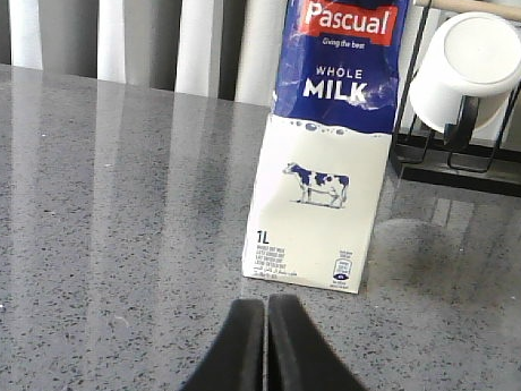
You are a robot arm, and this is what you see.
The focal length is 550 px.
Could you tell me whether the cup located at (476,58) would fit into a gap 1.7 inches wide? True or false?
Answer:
false
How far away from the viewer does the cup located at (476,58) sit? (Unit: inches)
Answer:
about 19.8 inches
